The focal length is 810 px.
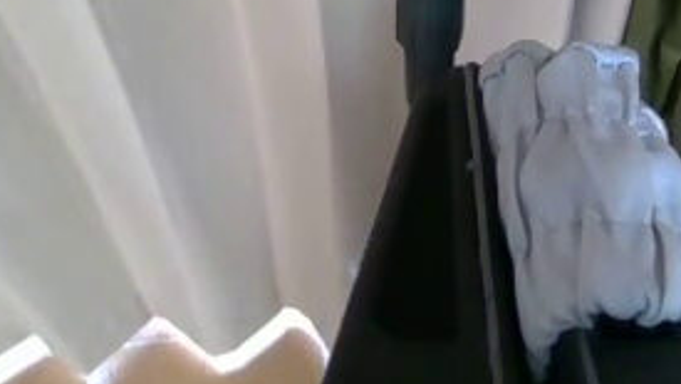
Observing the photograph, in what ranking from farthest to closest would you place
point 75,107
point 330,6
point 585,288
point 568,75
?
point 75,107 → point 330,6 → point 568,75 → point 585,288

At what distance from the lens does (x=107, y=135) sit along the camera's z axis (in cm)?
80.2

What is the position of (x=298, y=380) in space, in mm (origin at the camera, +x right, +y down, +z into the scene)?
(-55, 260, 1166)

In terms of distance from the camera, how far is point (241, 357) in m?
1.189

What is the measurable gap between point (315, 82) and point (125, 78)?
0.160m

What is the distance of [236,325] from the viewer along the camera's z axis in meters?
1.139

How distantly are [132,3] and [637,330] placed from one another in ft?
2.053

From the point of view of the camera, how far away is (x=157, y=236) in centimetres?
94.6

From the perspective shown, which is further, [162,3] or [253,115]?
[253,115]

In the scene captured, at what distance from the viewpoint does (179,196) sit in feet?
2.838

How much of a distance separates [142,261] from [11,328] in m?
0.225

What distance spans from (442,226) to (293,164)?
0.788m

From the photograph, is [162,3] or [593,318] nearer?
[593,318]

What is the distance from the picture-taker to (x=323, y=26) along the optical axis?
2.149 feet

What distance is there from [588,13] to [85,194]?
59.6 cm

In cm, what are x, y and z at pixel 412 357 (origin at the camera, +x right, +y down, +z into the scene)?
(0.8, 1.7, 8.6)

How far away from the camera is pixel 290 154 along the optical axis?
2.861 feet

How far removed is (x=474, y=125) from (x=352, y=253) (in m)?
0.854

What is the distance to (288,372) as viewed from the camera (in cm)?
117.6

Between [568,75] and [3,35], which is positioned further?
[3,35]

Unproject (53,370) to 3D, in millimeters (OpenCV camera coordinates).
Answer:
(-400, 249, 1218)

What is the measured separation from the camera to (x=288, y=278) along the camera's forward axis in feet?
3.682

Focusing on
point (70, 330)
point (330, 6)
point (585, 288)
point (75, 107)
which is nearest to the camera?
point (585, 288)
